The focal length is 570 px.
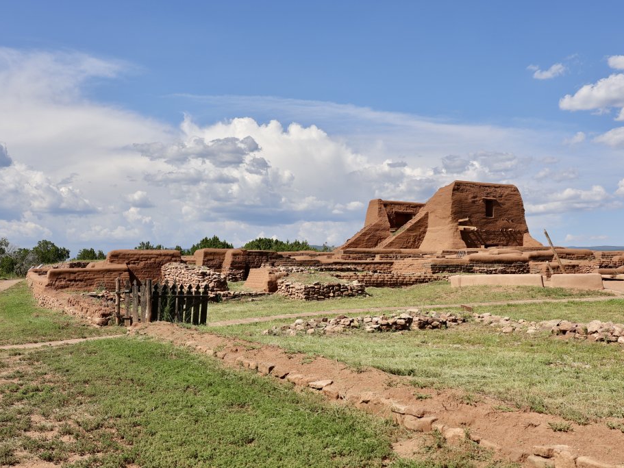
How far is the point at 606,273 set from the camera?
74.8ft

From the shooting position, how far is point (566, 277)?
17.6 metres

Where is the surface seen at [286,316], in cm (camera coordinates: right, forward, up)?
(-67, 1525, -219)

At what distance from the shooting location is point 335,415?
5545mm

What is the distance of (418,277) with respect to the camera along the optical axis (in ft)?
78.5

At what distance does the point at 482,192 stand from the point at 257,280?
65.3 feet

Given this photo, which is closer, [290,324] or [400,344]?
[400,344]

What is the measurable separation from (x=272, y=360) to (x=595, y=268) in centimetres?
2137

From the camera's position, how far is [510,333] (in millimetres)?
10382

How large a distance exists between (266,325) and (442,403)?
831 centimetres

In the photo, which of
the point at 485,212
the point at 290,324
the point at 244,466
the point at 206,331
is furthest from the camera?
the point at 485,212

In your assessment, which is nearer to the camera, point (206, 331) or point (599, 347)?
point (599, 347)

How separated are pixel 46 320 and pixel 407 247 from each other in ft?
83.4

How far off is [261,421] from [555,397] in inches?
112

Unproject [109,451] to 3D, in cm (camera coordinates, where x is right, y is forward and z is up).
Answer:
(-182, 515, -196)

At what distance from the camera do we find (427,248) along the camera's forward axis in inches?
1399

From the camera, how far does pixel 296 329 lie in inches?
456

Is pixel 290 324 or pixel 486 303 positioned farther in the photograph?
pixel 486 303

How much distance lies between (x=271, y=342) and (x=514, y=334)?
171 inches

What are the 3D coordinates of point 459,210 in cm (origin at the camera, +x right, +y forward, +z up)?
(930, 3591, 150)

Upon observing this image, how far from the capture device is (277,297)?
20665 millimetres

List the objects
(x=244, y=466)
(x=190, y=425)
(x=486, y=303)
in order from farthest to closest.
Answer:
(x=486, y=303)
(x=190, y=425)
(x=244, y=466)

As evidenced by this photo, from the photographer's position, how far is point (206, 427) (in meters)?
5.56
